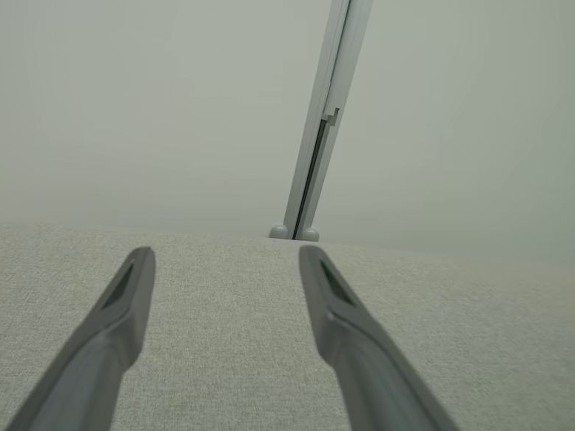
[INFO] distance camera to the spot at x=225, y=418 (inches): 8.3
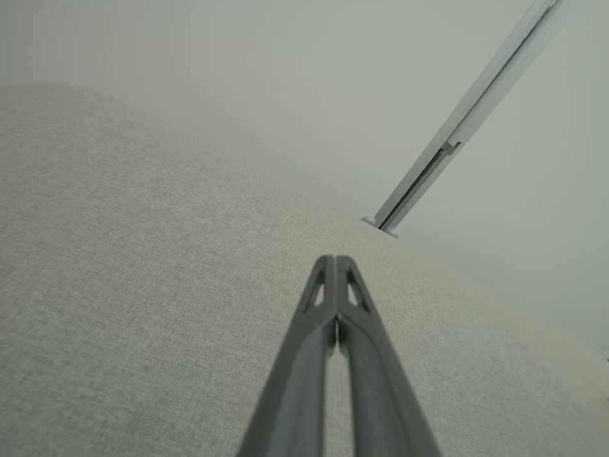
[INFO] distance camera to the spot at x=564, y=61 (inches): 22.0
